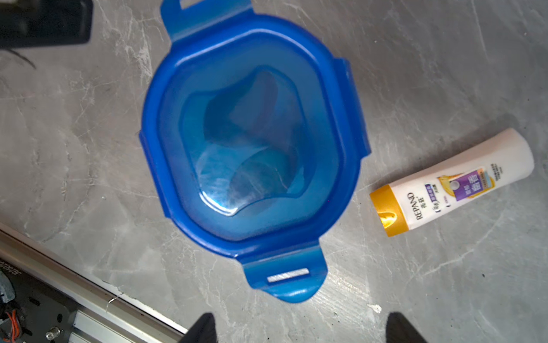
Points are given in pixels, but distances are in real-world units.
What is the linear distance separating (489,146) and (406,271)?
12.2 centimetres

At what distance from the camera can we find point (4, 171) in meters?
0.324

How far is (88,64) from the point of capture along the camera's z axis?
0.283 m

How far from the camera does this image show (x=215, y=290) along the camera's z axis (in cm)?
27.9

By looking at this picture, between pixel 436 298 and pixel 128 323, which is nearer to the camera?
pixel 436 298

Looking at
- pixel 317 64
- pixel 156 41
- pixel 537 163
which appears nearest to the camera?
pixel 317 64

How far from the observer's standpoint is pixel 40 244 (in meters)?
0.325

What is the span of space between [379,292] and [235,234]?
19.7 cm

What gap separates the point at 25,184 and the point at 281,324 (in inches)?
12.41

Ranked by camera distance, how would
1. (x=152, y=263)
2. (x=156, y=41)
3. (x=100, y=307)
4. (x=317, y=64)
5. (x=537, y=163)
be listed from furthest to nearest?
(x=100, y=307)
(x=152, y=263)
(x=156, y=41)
(x=537, y=163)
(x=317, y=64)

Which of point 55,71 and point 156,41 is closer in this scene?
point 156,41

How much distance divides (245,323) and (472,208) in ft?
0.800

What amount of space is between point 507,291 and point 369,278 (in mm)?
121

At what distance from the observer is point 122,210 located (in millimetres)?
294

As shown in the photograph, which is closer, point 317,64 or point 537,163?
point 317,64

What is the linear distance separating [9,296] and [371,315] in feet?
1.308

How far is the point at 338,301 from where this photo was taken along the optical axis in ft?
0.816

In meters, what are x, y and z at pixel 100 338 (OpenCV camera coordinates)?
(-0.198, 0.181, 0.322)

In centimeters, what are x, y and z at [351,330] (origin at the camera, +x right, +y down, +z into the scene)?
(7.8, 14.7, 24.9)

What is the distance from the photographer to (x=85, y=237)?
0.309 m

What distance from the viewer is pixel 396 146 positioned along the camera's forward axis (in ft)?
0.726

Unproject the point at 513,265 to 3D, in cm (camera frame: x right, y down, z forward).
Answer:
(21.3, 7.8, 20.8)

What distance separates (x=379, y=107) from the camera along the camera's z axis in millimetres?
222
